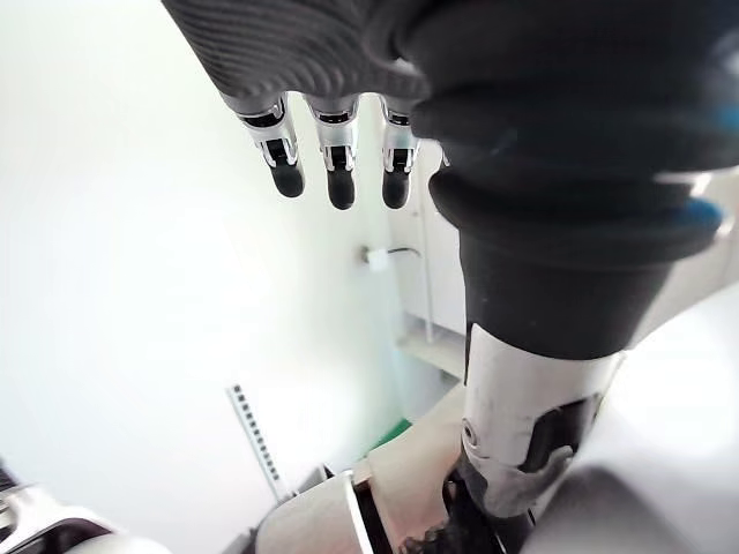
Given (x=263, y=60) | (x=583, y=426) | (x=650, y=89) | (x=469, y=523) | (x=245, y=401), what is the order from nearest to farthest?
(x=650, y=89), (x=263, y=60), (x=583, y=426), (x=469, y=523), (x=245, y=401)

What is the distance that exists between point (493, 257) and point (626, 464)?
11.9 centimetres

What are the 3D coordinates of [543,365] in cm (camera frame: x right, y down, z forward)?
(3.9, 1.8, 8.2)

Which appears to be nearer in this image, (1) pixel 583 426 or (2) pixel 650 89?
(2) pixel 650 89

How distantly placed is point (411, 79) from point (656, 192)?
4.6cm

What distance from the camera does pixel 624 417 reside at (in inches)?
5.56

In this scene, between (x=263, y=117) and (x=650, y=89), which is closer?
(x=650, y=89)

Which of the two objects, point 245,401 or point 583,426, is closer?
point 583,426

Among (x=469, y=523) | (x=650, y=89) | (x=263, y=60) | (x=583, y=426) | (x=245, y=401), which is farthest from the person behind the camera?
(x=245, y=401)

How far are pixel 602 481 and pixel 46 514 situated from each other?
260 mm

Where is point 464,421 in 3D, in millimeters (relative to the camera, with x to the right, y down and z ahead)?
(34, 54, 140)

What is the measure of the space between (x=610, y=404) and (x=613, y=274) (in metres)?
0.12

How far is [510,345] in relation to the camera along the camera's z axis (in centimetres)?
8.3

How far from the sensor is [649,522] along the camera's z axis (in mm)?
123

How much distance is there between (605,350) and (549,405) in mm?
27

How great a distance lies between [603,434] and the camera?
0.459 ft

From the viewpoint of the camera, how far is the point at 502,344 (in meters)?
0.08

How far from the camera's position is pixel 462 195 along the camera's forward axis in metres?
0.06

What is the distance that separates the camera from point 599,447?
0.14 meters

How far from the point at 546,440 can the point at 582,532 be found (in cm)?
5.9

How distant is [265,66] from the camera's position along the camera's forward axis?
0.232 feet

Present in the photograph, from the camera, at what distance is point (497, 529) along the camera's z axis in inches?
6.19

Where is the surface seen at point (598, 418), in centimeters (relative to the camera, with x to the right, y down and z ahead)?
(8.8, 5.2, 13.9)
